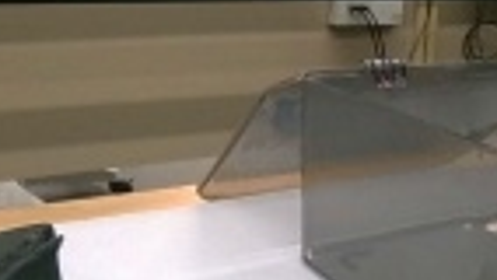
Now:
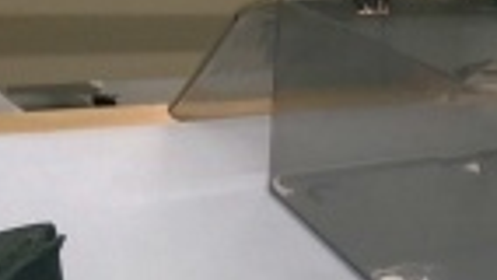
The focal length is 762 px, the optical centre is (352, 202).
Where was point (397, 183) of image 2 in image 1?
[429, 245]
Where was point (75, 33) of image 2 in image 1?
[92, 122]
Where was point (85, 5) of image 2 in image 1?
[101, 95]
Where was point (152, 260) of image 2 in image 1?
out of view
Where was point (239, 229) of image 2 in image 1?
out of view
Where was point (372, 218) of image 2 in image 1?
out of view
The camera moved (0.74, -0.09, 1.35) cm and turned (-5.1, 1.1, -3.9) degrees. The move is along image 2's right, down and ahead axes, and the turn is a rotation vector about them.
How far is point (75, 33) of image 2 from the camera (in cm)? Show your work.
In image 1: (92, 122)
Lens distortion: small
With the camera's turn undone = (92, 122) rotated by (5.1, -1.1, 3.9) degrees = (80, 33)
Parallax in x = 80 - 75 = 5 px, too small to triangulate
Estimated depth ≈ 144.4 cm
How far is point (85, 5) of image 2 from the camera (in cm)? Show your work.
In image 1: (101, 95)
Lens distortion: small
With the camera's turn undone = (101, 95) rotated by (5.1, -1.1, 3.9) degrees = (90, 6)
Parallax in x = 90 - 85 = 5 px, too small to triangulate
Estimated depth ≈ 142.5 cm
